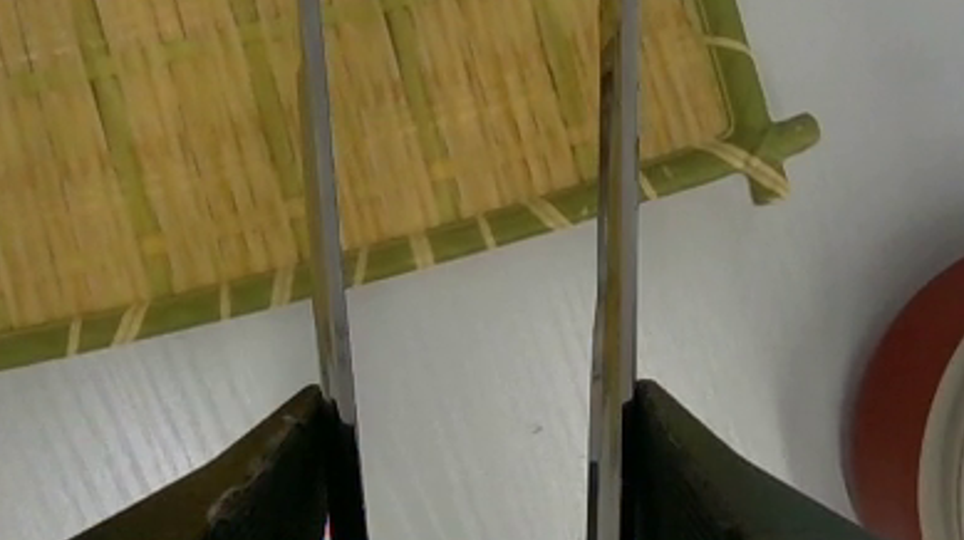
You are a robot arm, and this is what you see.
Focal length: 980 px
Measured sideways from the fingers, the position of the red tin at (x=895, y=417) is 10.2 centimetres to the right.
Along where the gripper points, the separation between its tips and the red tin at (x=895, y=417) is 4.4 centimetres.
